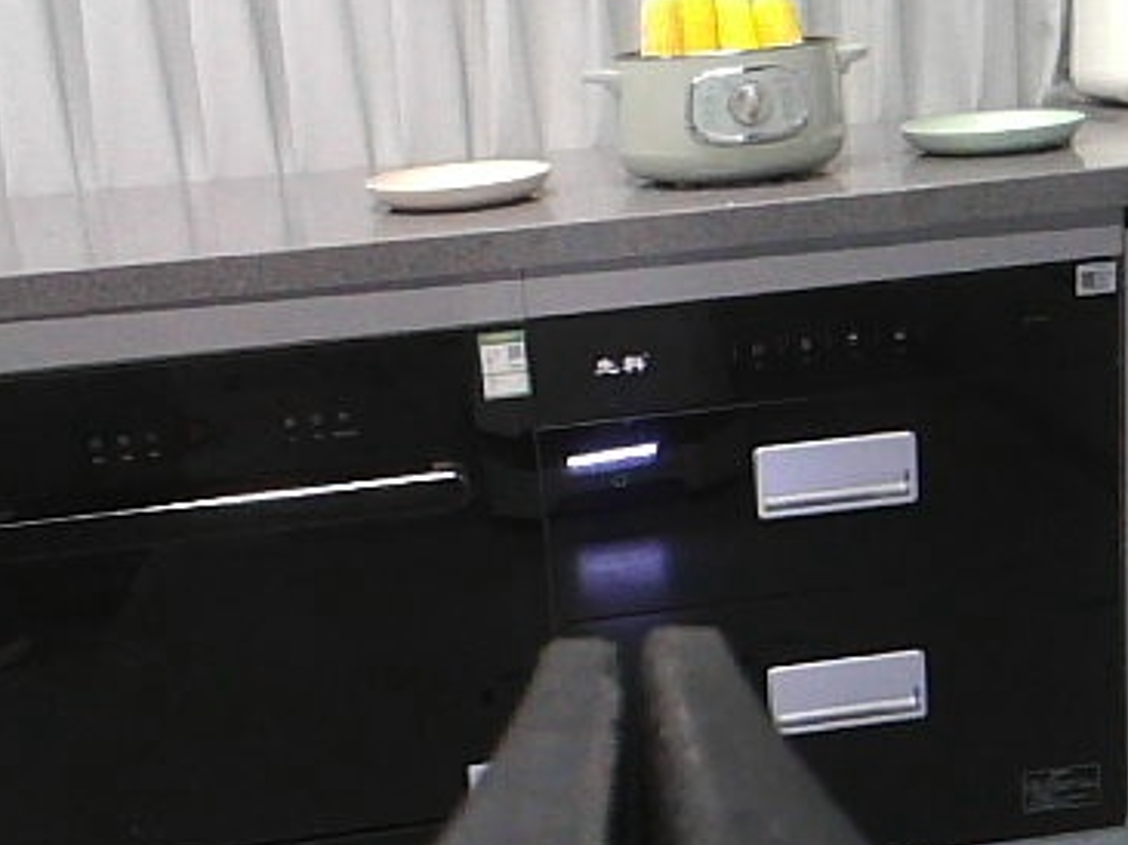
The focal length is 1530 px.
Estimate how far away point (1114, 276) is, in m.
1.488
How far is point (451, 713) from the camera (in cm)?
150.4
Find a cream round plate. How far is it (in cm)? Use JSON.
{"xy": [445, 186], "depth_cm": 150.8}
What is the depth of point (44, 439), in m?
1.393
